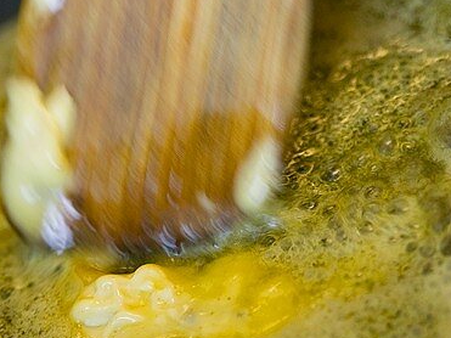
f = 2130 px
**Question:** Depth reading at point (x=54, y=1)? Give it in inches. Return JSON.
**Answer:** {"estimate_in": 16.6}

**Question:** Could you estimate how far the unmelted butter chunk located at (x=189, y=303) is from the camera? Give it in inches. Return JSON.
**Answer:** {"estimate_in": 15.7}

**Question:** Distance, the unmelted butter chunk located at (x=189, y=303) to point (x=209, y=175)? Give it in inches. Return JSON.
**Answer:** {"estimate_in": 1.1}

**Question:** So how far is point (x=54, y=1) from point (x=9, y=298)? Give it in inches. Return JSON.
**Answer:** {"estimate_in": 2.3}

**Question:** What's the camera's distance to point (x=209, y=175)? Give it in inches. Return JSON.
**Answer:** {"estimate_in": 16.2}

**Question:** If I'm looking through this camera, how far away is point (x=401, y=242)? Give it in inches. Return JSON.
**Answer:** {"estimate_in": 15.7}

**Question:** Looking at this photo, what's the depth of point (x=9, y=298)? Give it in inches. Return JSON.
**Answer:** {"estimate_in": 16.5}

